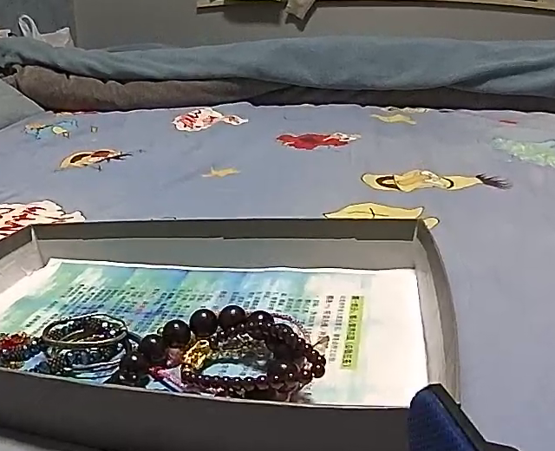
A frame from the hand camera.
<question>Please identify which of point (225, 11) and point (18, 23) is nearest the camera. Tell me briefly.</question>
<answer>The nearer one is point (18, 23).</answer>
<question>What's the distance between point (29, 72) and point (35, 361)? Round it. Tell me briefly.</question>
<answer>1.3 m or so.</answer>
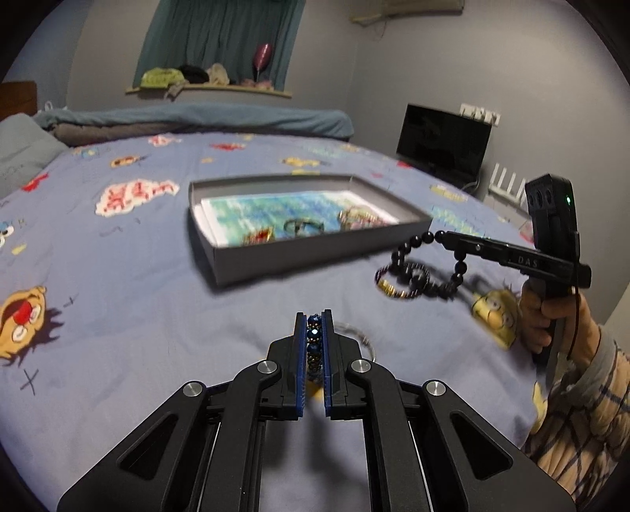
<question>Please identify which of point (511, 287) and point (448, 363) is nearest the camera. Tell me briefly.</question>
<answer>The nearer one is point (448, 363).</answer>
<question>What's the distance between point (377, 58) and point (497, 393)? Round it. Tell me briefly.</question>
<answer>2.8 m or so.</answer>
